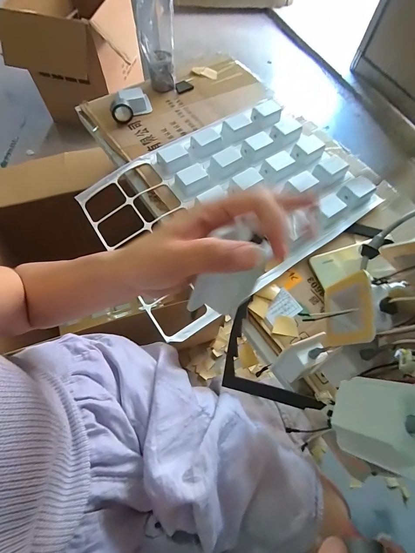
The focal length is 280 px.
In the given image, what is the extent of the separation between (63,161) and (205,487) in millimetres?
892

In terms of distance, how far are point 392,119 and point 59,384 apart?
199.0 centimetres

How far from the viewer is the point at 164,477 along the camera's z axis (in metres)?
0.314

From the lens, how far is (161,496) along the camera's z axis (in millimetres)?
309

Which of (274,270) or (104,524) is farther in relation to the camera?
(274,270)

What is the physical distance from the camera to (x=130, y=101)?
0.614 m

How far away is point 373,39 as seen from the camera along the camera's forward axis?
4.934 feet

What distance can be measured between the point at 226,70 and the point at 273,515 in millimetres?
910

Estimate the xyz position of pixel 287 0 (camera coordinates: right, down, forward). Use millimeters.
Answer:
(580, -2018, 2020)

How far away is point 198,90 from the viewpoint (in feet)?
2.208

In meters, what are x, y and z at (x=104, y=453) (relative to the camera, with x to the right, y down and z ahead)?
(-0.122, 0.210, 0.328)

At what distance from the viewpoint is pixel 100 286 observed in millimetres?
253

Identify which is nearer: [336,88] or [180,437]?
[180,437]

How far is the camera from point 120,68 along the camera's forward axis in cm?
129.8

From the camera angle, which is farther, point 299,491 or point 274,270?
point 274,270

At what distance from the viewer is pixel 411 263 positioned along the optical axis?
0.224 m

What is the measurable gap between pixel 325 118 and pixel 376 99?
285 mm

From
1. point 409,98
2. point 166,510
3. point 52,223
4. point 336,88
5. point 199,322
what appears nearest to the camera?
point 166,510

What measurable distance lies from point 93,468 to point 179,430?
10.7 cm

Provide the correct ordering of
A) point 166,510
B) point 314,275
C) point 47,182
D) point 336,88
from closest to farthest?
point 166,510 < point 314,275 < point 47,182 < point 336,88

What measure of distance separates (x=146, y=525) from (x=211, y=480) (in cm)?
11.8

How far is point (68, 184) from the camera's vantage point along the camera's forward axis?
888 millimetres

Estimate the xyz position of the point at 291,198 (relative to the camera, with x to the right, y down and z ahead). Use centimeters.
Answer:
(16.0, -14.7, 52.4)
